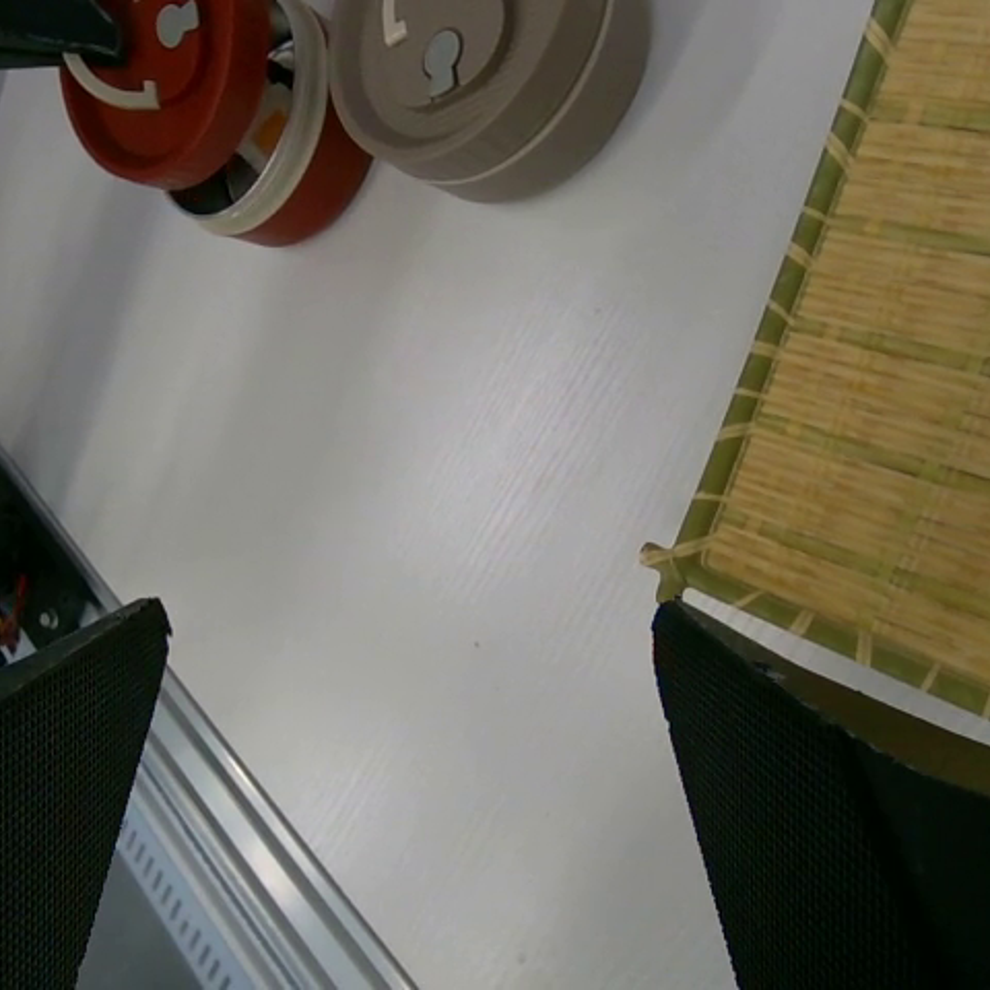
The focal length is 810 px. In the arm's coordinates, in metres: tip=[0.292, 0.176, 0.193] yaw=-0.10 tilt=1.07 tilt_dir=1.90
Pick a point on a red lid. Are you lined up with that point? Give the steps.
Red lid: at (199, 52)
Spot straight below the gripper: (682, 581)
Error right in the picture ~ -0.173 m
Error up in the picture ~ 0.211 m
Picture right, in the arm's axes = (cos(yaw), sin(yaw)) = (cos(-0.10), sin(-0.10)) = (0.995, -0.100)
Picture up, in the arm's axes = (-sin(yaw), cos(yaw)) = (0.100, 0.995)
Move = error right * picture right + error up * picture up = -0.173 * (0.995, -0.100) + 0.211 * (0.100, 0.995) = (-0.151, 0.227) m
New position = tip + move = (0.292, 0.176) + (-0.151, 0.227) = (0.141, 0.403) m
Distance to move = sqrt((-0.151)**2 + 0.227**2) = 0.273 m
Lined up (within 0.02 m)? 0.273 >= 0.02, so no
